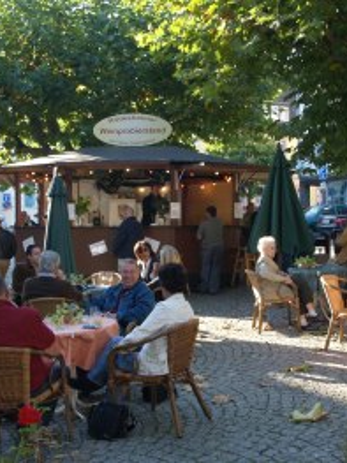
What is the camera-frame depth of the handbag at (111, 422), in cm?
570.3
